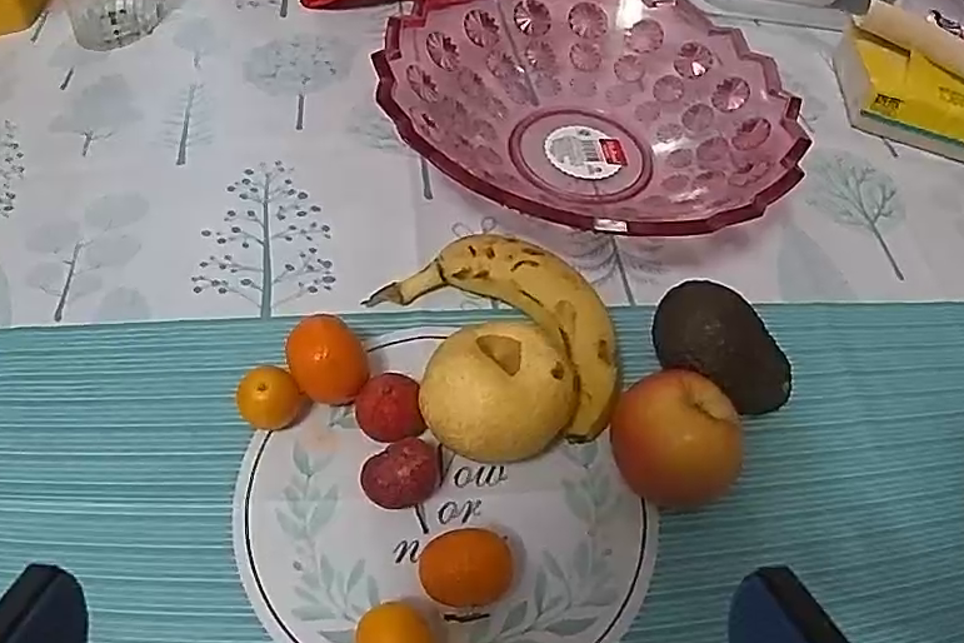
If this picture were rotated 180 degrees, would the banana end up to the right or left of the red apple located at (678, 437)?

right

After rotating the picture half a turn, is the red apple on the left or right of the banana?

left

